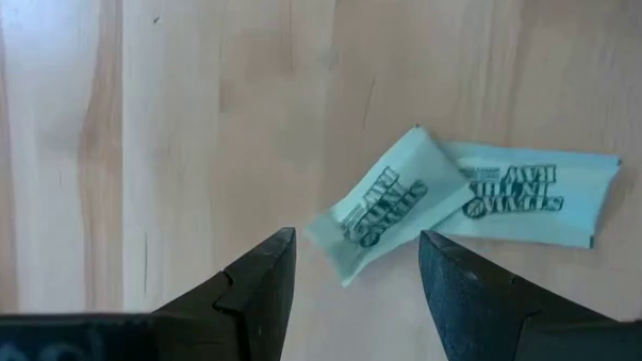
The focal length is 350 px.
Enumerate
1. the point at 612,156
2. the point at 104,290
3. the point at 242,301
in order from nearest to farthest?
the point at 242,301 < the point at 612,156 < the point at 104,290

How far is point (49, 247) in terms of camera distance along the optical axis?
0.166 meters

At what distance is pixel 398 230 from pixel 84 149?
0.142 metres

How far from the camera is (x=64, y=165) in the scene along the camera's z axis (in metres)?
0.159

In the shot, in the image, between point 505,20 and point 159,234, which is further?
point 159,234

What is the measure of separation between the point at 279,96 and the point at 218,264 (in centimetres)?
7.6

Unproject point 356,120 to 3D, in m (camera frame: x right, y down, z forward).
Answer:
(0.013, -0.023, 0.132)

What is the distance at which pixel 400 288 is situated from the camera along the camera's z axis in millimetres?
137

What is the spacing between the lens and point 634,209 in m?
0.117

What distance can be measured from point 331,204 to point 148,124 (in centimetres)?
8.6

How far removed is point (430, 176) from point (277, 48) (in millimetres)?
76

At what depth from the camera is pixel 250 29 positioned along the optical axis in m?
0.136

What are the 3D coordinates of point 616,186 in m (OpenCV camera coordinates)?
(0.105, 0.002, 0.117)

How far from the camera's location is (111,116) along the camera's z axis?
0.152 metres

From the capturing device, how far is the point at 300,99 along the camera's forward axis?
135mm

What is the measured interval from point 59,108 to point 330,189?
0.127 m

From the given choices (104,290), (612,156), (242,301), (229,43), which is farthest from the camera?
(104,290)

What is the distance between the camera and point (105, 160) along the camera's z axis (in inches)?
6.10

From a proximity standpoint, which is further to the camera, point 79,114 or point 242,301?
point 79,114

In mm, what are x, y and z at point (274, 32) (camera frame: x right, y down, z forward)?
(-18, -57, 134)

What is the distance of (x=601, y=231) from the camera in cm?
12.0

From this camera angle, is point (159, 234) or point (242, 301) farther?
point (159, 234)

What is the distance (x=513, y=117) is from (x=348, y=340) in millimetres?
109
